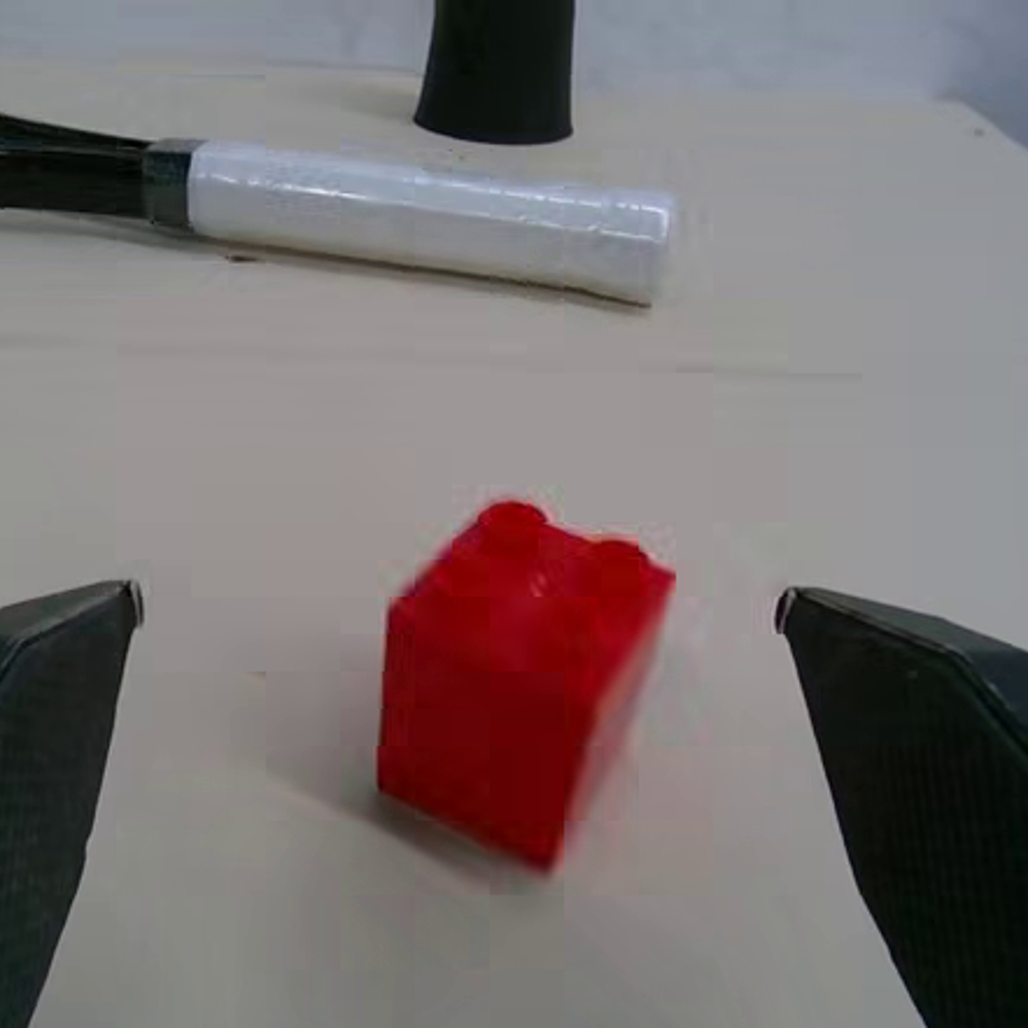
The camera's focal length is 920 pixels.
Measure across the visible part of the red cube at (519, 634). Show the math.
True size ≈ 4.8 cm
Edges: (446, 826), (560, 528)
Size in pixels = √((560 − 446)² + (826 − 528)²) = 319 px
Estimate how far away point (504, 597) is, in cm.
12.7
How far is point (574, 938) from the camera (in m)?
0.120
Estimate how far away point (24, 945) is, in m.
0.072
